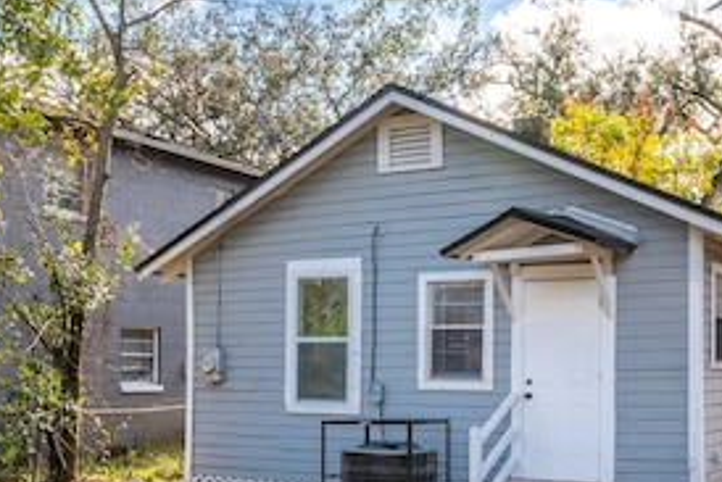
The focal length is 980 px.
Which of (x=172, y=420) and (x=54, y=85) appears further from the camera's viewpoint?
(x=172, y=420)

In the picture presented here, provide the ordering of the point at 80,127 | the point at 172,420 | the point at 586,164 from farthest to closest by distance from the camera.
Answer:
the point at 172,420 > the point at 80,127 > the point at 586,164

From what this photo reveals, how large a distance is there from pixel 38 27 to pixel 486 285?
15.8 feet

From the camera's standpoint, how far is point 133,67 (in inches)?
499

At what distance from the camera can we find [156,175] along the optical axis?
56.9 ft

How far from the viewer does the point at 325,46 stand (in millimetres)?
27961

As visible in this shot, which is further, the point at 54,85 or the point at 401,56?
the point at 401,56

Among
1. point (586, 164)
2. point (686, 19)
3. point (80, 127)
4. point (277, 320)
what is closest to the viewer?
point (586, 164)

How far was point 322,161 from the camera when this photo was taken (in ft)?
36.6

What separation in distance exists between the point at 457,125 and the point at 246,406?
4100mm

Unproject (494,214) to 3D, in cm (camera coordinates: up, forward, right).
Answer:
(25, 997, 136)

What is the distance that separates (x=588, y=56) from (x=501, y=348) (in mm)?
21126

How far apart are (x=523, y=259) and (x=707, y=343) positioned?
1.91 meters

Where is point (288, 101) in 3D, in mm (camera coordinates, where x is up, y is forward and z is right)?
(3828, 28227, -1964)

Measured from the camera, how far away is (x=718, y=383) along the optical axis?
30.4 feet

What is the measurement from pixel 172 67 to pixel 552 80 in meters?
11.4

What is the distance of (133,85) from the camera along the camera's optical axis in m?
11.9

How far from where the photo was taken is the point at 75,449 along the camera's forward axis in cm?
1206

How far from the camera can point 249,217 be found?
461 inches

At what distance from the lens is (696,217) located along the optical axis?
338 inches

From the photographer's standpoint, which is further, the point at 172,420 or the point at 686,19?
the point at 686,19

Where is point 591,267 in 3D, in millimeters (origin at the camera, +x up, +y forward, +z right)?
(-260, 9323, 2220)

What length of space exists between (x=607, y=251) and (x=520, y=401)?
1765 millimetres
